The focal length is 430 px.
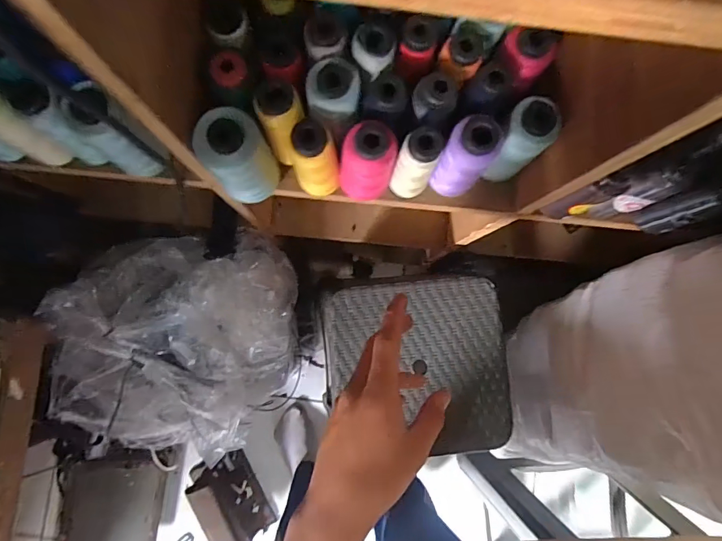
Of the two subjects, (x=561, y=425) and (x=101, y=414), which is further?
(x=101, y=414)

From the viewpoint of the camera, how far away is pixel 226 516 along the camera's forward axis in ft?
3.042

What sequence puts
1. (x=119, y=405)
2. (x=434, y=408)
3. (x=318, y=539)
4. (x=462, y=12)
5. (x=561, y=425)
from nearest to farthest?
(x=462, y=12) < (x=318, y=539) < (x=434, y=408) < (x=561, y=425) < (x=119, y=405)

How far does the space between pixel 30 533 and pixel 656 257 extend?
136.4 centimetres

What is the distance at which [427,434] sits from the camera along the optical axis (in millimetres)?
295

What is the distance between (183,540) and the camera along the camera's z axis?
1052 millimetres

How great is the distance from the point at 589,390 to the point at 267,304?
1.595ft

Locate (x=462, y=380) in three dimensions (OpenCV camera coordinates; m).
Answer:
(0.160, 0.174, 0.671)

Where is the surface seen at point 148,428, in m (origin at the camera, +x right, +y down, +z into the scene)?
(-0.366, 0.272, 0.736)

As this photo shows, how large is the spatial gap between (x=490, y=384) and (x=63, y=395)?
68.9cm

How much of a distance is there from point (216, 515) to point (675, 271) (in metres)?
0.940

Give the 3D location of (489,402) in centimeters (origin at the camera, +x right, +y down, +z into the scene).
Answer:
(19.9, 20.5, 66.0)

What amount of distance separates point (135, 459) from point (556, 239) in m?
1.034

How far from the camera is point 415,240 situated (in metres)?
0.794

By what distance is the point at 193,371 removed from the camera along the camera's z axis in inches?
28.26

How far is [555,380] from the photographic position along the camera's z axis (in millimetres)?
651

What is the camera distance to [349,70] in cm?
36.7

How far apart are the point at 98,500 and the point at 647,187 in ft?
3.894

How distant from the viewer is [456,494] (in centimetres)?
104.6

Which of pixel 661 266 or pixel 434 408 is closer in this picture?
pixel 434 408

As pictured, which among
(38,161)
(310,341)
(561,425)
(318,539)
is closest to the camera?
(318,539)

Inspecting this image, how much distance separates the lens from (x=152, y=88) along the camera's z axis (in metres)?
0.290
